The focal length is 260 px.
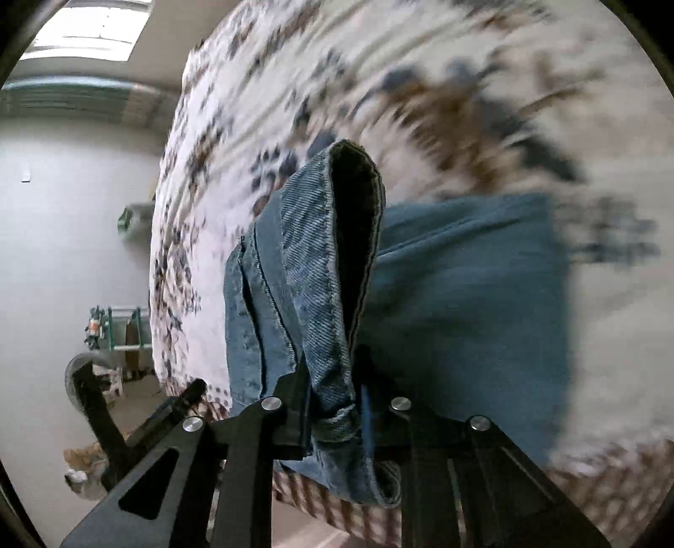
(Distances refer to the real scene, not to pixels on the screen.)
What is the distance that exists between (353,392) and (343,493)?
6.3 cm

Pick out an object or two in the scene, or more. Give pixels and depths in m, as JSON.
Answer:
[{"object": "jeans", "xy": [464, 303], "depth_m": 0.119}]

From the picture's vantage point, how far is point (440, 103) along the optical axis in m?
0.123

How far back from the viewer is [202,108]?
34.8cm

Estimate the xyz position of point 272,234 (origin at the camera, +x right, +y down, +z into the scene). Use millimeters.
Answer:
(-27, -23, 107)

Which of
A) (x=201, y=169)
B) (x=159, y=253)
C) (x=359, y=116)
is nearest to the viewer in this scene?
(x=359, y=116)

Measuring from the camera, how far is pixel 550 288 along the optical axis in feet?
0.302

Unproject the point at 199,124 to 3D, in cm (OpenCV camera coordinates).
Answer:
(-24.3, -29.3, 34.8)

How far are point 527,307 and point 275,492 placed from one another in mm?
316

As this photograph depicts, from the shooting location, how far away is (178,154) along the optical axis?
0.407 metres

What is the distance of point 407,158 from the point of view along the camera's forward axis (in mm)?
141

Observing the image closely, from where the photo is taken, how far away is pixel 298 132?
0.645 ft

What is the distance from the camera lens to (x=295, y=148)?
19.9cm

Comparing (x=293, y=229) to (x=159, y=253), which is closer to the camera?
(x=293, y=229)

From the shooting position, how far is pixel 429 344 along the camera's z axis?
0.423 ft

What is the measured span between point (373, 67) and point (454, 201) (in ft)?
0.451

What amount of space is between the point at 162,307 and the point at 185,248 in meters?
0.184

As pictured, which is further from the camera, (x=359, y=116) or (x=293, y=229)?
(x=359, y=116)
